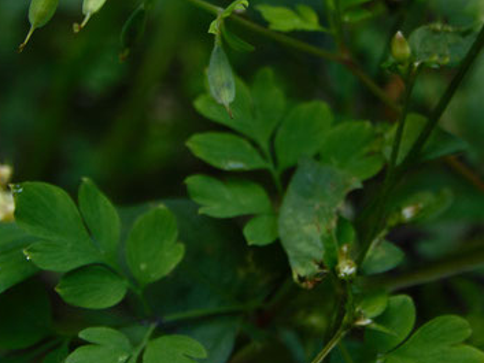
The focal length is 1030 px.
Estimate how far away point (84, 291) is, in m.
0.149
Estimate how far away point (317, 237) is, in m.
0.149
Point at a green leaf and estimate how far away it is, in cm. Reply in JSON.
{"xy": [311, 218], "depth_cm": 15.0}
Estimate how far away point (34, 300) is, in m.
0.159
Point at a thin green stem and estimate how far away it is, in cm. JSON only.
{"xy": [209, 6], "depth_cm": 14.6}
